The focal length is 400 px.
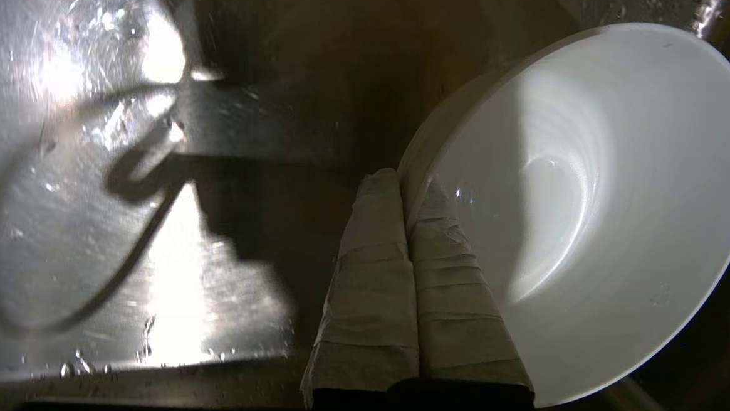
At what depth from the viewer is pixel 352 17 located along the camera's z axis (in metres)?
0.17

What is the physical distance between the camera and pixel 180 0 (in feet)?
0.49

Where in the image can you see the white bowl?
(591,208)

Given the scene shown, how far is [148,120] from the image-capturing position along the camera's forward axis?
16.2 cm

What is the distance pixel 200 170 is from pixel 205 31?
57 mm

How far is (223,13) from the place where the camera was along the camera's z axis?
15.7 cm

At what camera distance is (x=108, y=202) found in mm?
168

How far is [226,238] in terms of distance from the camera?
188 mm

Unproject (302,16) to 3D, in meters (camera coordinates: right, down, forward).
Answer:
(-0.026, -0.078, 0.166)

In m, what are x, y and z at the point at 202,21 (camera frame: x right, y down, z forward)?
(-0.063, -0.071, 0.156)

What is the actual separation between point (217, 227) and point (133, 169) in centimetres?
4.2

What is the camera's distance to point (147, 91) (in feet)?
0.52

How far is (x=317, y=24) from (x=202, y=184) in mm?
85

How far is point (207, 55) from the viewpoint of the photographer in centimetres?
16.0

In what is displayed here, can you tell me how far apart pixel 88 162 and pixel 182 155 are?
0.116 feet
